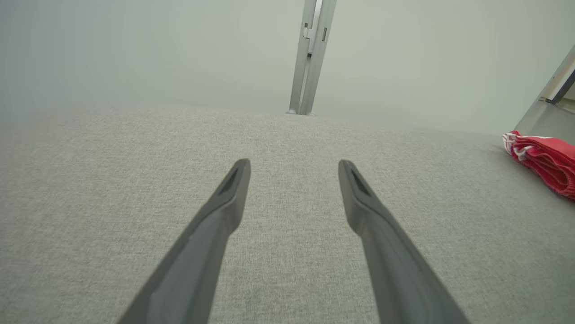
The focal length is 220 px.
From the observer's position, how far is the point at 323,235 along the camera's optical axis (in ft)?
0.670

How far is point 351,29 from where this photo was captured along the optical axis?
625 mm

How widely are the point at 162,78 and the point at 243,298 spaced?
2.263ft

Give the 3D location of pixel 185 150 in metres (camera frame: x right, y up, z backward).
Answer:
(-0.130, 0.005, -0.277)

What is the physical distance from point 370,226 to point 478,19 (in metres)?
0.909

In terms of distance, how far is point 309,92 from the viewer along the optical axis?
0.726 metres

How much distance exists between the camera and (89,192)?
0.679ft

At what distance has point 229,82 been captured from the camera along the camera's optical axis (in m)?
0.682

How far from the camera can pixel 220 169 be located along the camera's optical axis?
255 millimetres

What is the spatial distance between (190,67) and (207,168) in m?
0.514

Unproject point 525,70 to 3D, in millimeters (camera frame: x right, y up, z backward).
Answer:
(878, 309, -759)

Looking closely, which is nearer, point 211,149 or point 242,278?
point 242,278

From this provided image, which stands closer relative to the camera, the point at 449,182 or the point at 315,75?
the point at 449,182

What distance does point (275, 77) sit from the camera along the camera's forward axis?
0.691 metres

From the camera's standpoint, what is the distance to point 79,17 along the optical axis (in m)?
0.535

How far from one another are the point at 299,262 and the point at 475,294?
15.5cm

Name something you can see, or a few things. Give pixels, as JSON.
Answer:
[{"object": "garment", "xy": [546, 162]}]

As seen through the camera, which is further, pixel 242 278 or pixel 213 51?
pixel 213 51
